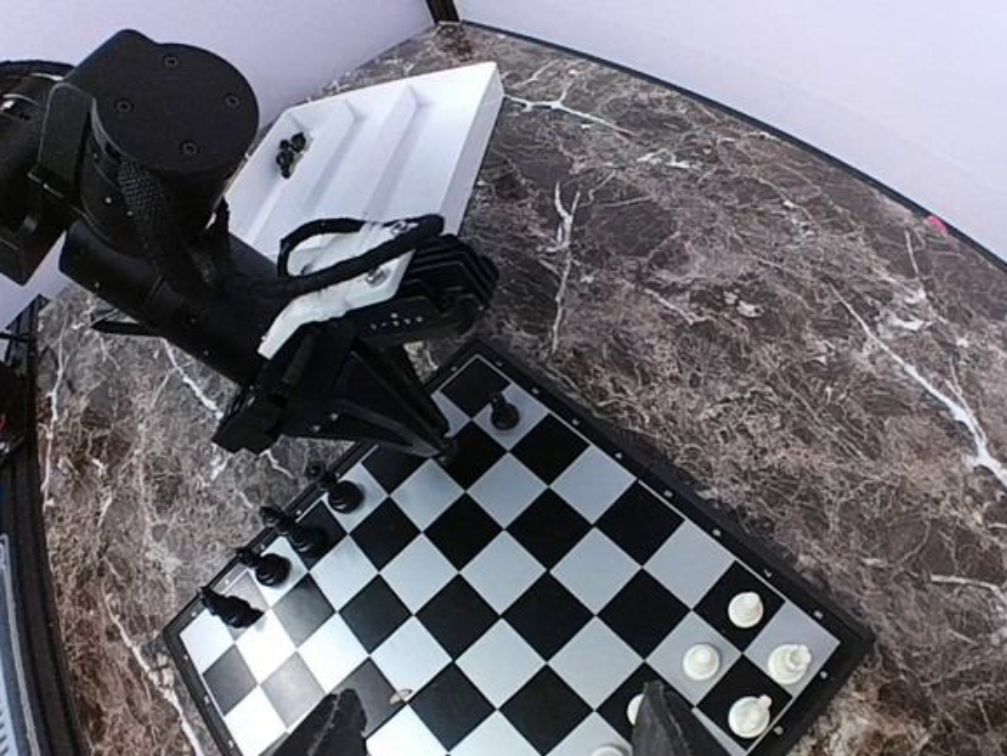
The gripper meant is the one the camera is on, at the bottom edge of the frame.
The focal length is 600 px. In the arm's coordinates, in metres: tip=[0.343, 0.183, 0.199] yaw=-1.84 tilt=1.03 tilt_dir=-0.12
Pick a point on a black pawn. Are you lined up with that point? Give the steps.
Black pawn: pixel (236, 611)
Where the gripper would land if lowered straight down: (591, 742)
Error right in the picture ≈ -0.193 m
Error up in the picture ≈ 0.066 m
Picture right, in the arm's axes = (cos(yaw), sin(yaw)) = (cos(-1.84), sin(-1.84)) = (-0.266, -0.964)
Picture up, in the arm's axes = (-sin(yaw), cos(yaw)) = (0.964, -0.266)
Move = error right × picture right + error up × picture up = -0.193 × (-0.266, -0.964) + 0.066 × (0.964, -0.266) = (0.115, 0.168) m
Target = tip + move = (0.343, 0.183) + (0.115, 0.168) = (0.458, 0.351) m
Length of the move = √(0.115² + 0.168²) = 0.204 m
Lined up (within 0.02 m)? 0.204 ≥ 0.02, so no
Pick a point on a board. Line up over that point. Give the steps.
Board: pixel (503, 594)
Where the gripper would land if lowered straight down: (591, 742)
Error right in the picture ≈ -0.040 m
Error up in the picture ≈ 0.073 m
Picture right, in the arm's axes = (cos(yaw), sin(yaw)) = (cos(-1.84), sin(-1.84)) = (-0.266, -0.964)
Picture up, in the arm's axes = (-sin(yaw), cos(yaw)) = (0.964, -0.266)
Move = error right × picture right + error up × picture up = -0.040 × (-0.266, -0.964) + 0.073 × (0.964, -0.266) = (0.081, 0.019) m
Target = tip + move = (0.343, 0.183) + (0.081, 0.019) = (0.424, 0.202) m
Length of the move = √(0.081² + 0.019²) = 0.083 m
Lined up to begin with (within 0.02 m)? 0.083 ≥ 0.02, so no
